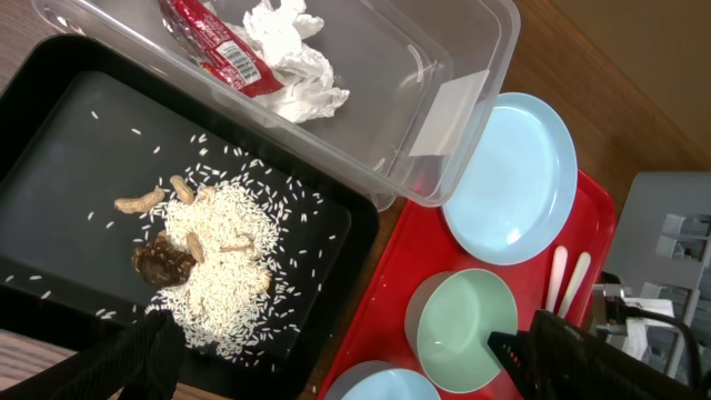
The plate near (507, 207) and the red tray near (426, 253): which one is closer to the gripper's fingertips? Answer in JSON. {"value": "red tray"}
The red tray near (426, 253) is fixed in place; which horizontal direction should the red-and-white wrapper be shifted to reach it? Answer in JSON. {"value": "right"}
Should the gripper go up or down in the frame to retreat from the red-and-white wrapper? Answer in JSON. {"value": "down"}
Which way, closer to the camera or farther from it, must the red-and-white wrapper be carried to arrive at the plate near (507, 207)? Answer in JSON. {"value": "farther"}
